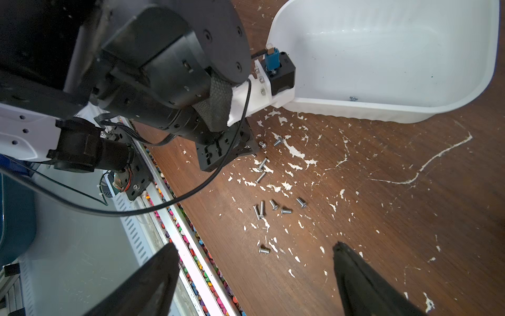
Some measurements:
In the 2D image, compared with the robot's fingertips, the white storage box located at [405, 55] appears higher.
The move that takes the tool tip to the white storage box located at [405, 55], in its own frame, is 8.5 inches right, 3.6 inches up and 8.9 inches forward.
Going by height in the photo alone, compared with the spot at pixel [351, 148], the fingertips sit lower.
